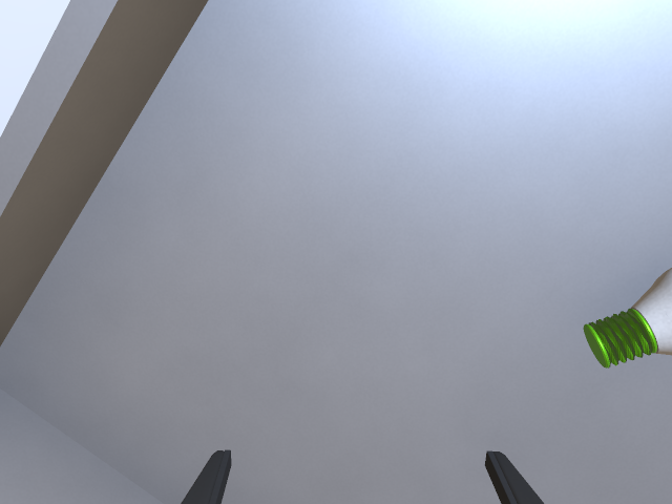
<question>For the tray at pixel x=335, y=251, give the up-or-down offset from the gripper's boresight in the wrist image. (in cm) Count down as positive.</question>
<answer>-5.7</answer>
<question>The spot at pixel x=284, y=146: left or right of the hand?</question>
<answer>left</answer>
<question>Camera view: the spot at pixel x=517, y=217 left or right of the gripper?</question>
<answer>right</answer>
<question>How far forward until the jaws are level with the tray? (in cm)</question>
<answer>1.5</answer>
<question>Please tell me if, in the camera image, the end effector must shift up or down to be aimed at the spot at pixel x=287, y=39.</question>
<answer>up</answer>
